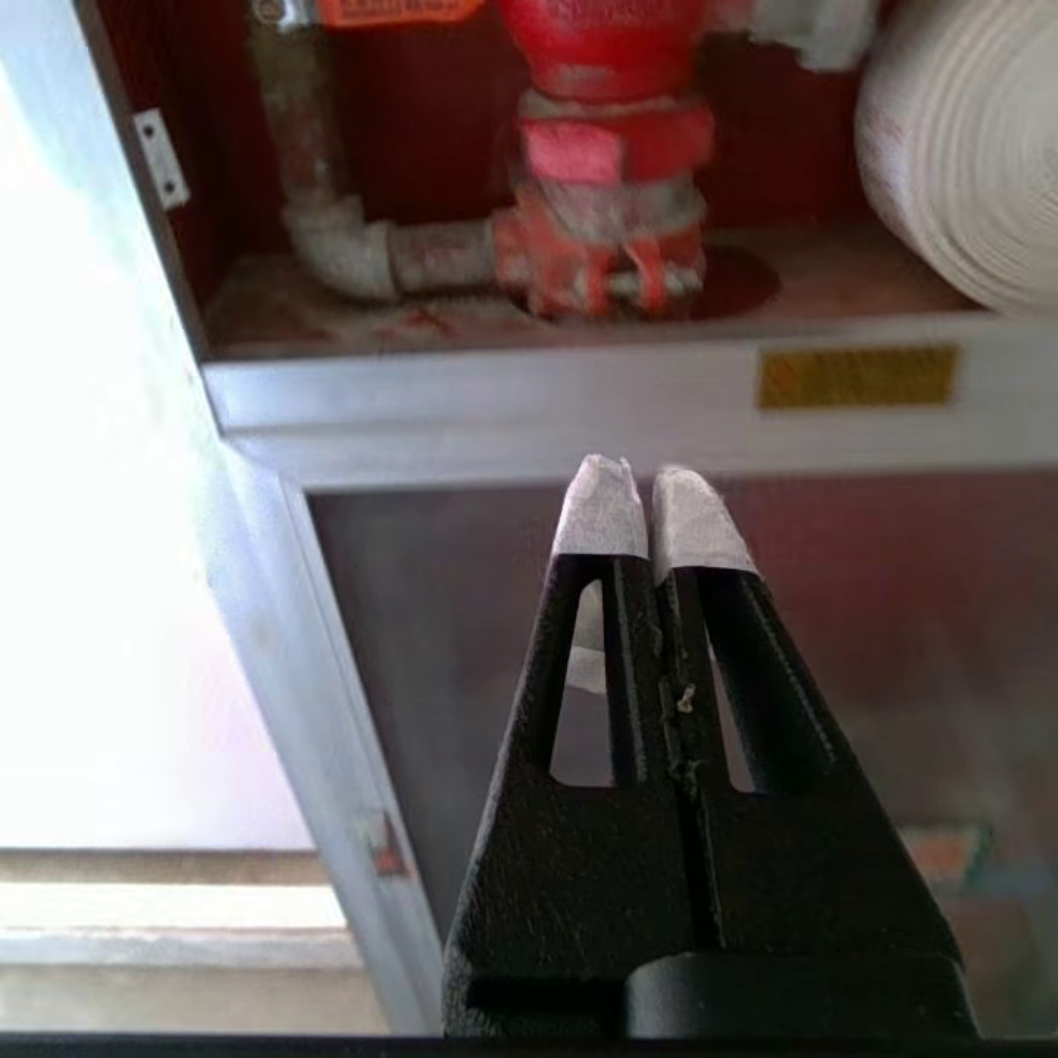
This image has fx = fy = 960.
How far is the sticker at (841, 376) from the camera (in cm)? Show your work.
True size ≈ 8.9 cm
Opposite edges: (759, 379), (955, 374)
Size in the image = √((955 - 759)² + (379 - 374)²) = 196 px
Distance from the camera = focal length × true size / size in the image = 960 × 8.9 / 196 = 43.6 cm
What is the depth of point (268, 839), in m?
1.101
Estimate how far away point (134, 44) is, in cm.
40.6
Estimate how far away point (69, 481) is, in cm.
78.1
